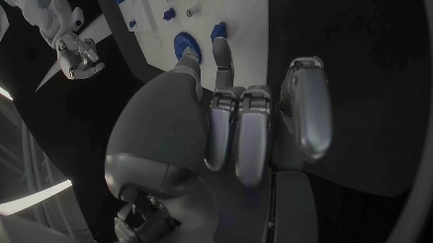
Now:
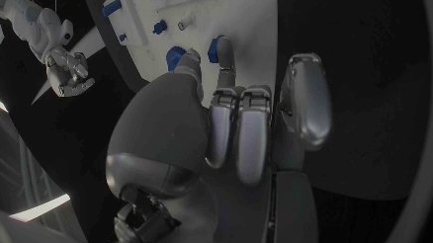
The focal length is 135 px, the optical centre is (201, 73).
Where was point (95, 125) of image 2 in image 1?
[98, 112]
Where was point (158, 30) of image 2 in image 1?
[168, 16]
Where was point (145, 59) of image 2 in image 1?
[153, 45]
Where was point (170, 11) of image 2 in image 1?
[179, 0]
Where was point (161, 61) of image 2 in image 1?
[168, 46]
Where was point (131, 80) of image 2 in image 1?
[136, 67]
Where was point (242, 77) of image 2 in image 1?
[241, 61]
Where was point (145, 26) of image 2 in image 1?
[155, 13]
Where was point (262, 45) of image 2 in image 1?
[256, 31]
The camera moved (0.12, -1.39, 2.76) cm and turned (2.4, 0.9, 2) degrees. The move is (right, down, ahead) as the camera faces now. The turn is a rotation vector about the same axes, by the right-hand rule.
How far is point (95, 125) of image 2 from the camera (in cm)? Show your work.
In image 1: (98, 112)
Lens distortion: too large to triangulate
Depth ≈ 100.8 cm
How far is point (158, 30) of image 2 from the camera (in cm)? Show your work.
In image 1: (168, 16)
Lens distortion: too large to triangulate
Depth ≈ 19.0 cm
